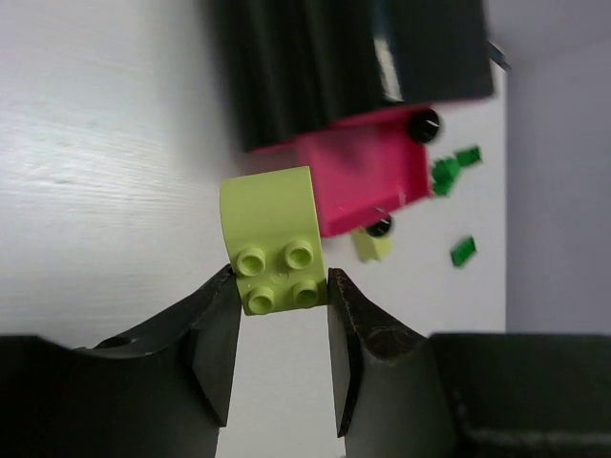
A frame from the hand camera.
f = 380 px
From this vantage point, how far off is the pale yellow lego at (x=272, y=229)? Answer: 12.9 centimeters
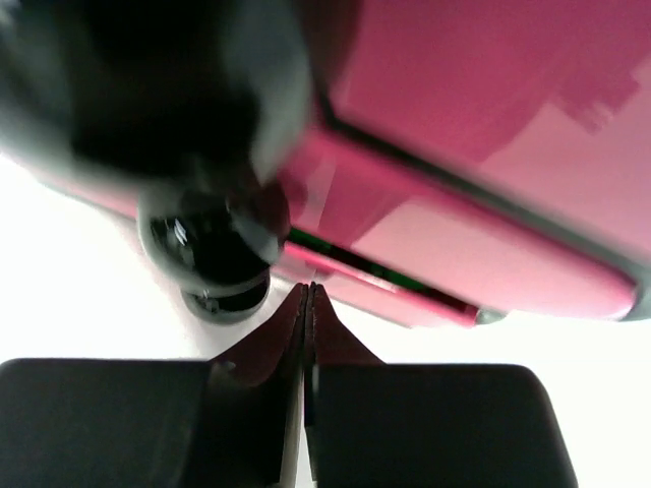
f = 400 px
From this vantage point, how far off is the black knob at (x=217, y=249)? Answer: 7.9 centimeters
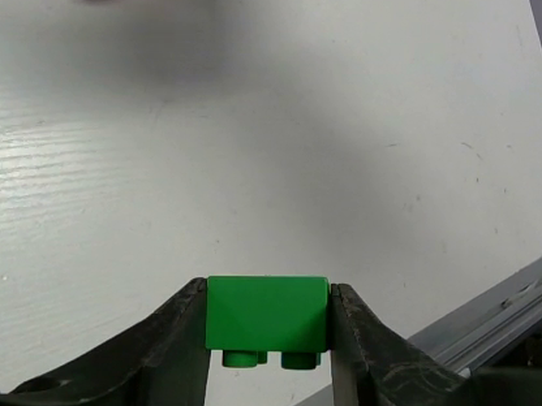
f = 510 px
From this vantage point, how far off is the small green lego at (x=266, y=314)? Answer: 13.3 centimeters
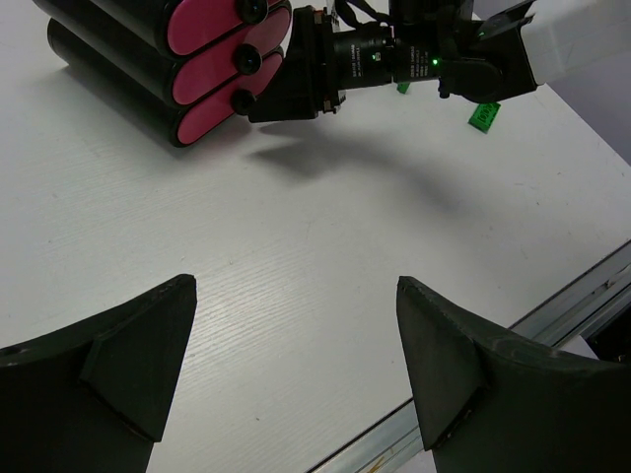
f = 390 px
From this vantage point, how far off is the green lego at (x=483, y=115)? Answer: 58.0 centimeters
